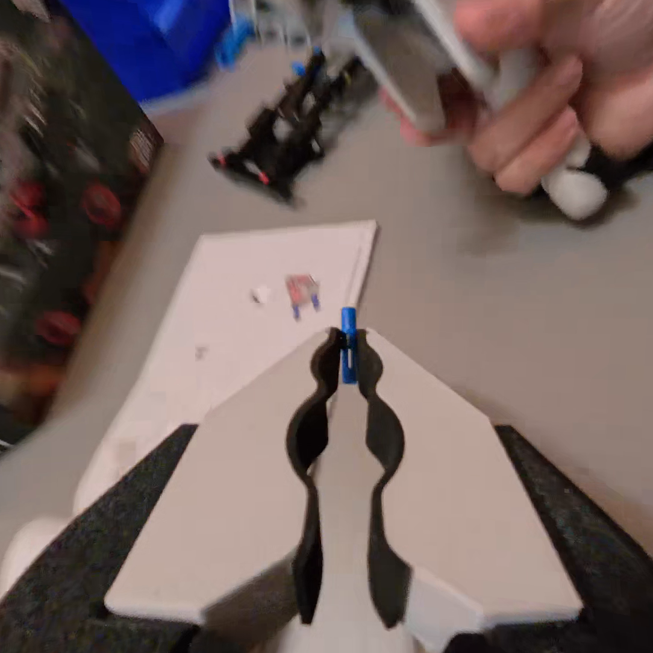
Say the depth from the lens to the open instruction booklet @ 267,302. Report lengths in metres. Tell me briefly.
Around 0.29 m.
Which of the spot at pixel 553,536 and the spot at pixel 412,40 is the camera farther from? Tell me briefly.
the spot at pixel 412,40
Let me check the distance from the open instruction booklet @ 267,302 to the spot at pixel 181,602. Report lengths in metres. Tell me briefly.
Best guess: 0.23 m.
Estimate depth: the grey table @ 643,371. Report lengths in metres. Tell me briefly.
Roughly 0.19 m from the viewpoint.
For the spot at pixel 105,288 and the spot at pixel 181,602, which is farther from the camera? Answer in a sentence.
The spot at pixel 105,288, it's more distant.
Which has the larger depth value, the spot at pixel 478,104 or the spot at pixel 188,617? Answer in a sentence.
The spot at pixel 478,104 is farther.
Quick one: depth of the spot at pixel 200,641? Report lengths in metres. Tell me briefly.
Approximately 0.06 m.
